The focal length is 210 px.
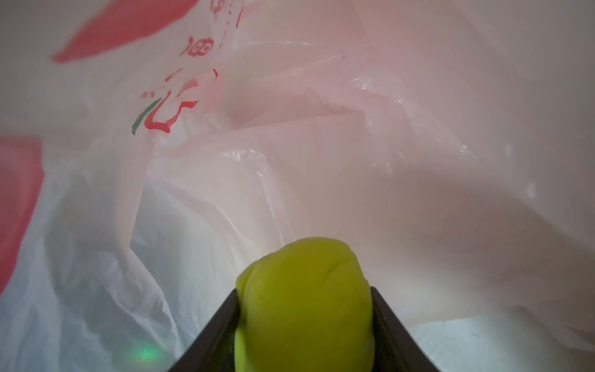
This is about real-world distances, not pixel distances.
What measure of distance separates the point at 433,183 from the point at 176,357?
31.1cm

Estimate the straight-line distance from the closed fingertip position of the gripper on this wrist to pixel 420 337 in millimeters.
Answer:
124

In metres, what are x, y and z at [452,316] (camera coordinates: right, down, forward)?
(0.108, 0.091, 0.151)

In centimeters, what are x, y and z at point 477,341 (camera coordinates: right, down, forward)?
(12.0, 10.3, 14.3)

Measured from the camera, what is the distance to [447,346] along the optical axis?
0.491ft

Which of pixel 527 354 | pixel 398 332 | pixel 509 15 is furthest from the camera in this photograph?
pixel 509 15

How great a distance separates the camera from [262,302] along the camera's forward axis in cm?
7.6

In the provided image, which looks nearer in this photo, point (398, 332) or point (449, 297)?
point (398, 332)

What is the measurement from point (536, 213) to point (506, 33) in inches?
5.06

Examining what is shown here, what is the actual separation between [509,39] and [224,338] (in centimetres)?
25.5

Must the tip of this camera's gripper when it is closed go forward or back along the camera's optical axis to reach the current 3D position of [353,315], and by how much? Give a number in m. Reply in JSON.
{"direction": "back", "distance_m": 0.020}

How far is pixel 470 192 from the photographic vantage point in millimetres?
156

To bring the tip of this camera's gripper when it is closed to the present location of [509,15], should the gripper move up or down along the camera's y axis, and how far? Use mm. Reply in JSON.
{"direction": "up", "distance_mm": 171}

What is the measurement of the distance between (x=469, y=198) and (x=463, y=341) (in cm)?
9.5

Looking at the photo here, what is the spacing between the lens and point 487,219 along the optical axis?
0.491 ft

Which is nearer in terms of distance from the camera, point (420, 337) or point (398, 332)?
point (398, 332)

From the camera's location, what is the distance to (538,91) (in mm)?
147

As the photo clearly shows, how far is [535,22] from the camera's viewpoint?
0.154m

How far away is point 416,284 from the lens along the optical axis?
0.162m

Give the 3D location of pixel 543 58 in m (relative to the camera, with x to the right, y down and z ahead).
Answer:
(0.172, -0.083, 0.149)

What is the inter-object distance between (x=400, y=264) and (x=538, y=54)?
0.577 ft

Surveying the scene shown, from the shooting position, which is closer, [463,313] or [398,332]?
[398,332]

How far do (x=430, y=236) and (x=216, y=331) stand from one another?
0.520 feet

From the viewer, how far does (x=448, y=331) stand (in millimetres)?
151

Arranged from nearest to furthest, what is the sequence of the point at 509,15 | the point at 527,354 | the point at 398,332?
the point at 398,332
the point at 527,354
the point at 509,15

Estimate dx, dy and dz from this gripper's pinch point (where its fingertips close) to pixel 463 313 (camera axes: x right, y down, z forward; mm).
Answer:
(115, 38, 54)

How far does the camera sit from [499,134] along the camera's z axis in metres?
0.153
